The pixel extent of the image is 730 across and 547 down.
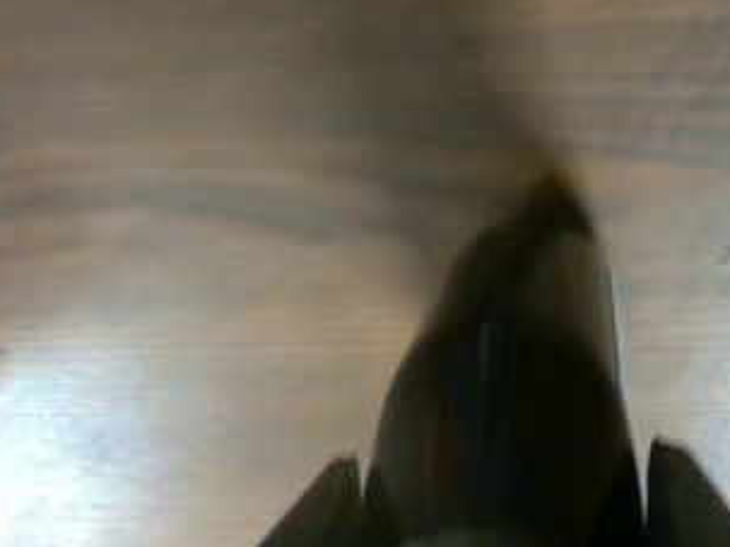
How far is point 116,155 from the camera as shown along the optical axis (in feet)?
0.59

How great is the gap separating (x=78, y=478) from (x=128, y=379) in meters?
0.04

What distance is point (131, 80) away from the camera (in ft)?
0.56

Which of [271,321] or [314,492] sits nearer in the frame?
[314,492]

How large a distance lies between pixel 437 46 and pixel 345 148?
0.094 feet

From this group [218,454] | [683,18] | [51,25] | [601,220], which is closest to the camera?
[683,18]

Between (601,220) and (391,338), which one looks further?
(391,338)

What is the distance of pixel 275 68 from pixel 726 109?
0.288 ft

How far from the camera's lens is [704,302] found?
149mm

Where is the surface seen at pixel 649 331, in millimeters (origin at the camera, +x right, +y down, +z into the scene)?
(58, 12, 155)

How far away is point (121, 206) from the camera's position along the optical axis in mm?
185

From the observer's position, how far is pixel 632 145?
0.14 metres

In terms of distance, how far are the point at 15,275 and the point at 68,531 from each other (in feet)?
0.26

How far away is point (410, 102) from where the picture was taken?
0.15 meters

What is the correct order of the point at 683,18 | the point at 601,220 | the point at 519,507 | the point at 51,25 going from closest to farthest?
the point at 519,507, the point at 683,18, the point at 601,220, the point at 51,25

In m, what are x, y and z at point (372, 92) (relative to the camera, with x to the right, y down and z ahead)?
(0.002, -0.036, 0.154)

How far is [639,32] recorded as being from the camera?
0.435 ft

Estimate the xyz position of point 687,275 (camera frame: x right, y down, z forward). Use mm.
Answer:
(64, 1, 148)

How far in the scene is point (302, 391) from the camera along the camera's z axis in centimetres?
19.0

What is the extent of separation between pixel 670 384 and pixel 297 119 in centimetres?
9.5

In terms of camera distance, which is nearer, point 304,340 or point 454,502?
point 454,502

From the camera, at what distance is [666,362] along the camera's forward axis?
0.16 metres
